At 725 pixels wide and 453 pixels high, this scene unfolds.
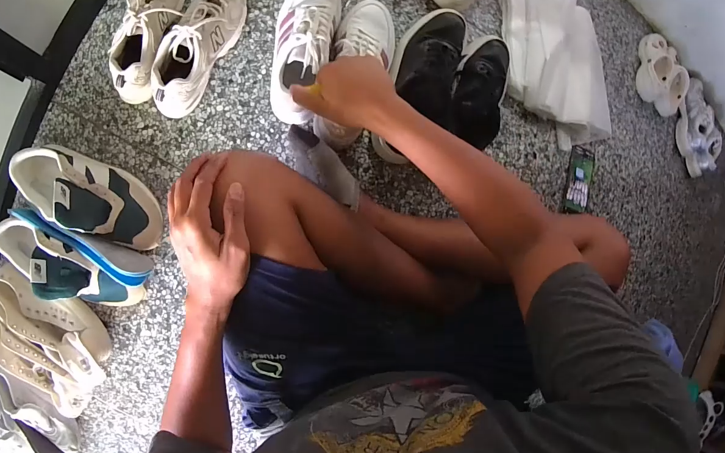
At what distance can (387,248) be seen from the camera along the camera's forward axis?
54.9cm

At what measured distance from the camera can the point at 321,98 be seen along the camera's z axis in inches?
17.80

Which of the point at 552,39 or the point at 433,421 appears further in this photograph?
the point at 552,39

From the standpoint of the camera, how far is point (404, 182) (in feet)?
2.10

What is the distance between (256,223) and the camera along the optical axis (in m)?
0.37

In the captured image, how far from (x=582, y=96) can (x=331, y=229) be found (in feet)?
2.05

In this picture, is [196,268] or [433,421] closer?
[433,421]

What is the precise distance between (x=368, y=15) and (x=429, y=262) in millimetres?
413

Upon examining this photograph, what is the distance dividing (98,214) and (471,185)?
52.1 centimetres

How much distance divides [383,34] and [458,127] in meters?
0.20

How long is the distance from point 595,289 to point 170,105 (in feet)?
1.94

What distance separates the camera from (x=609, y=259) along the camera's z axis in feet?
1.61

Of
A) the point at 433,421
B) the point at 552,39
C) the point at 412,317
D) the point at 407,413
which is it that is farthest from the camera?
the point at 552,39

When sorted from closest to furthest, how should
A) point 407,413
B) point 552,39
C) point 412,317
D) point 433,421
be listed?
point 433,421
point 407,413
point 412,317
point 552,39

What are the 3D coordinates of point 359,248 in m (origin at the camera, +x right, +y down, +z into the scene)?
(-0.004, 0.029, 0.498)

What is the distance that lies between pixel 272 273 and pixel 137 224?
0.27 m

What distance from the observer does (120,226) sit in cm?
48.6

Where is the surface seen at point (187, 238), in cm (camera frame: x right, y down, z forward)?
(-17.2, 1.6, 34.1)

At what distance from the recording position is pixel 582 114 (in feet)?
2.23

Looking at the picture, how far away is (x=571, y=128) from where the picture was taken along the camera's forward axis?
0.73 metres

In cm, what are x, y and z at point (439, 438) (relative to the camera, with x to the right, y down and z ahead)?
(6.6, 18.2, 27.7)

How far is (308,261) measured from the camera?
42.7cm
